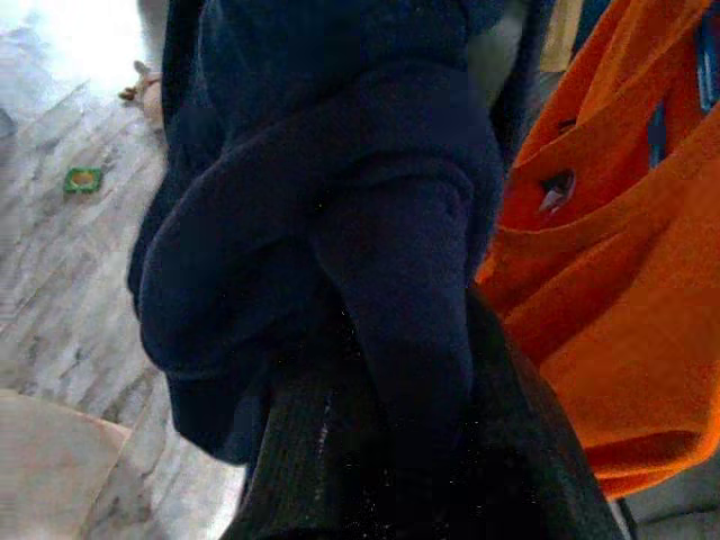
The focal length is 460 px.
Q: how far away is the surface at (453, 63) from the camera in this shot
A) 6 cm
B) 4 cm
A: A) 6 cm
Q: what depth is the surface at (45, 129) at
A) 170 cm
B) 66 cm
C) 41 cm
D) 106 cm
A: D) 106 cm
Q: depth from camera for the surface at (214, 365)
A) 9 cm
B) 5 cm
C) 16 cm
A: A) 9 cm
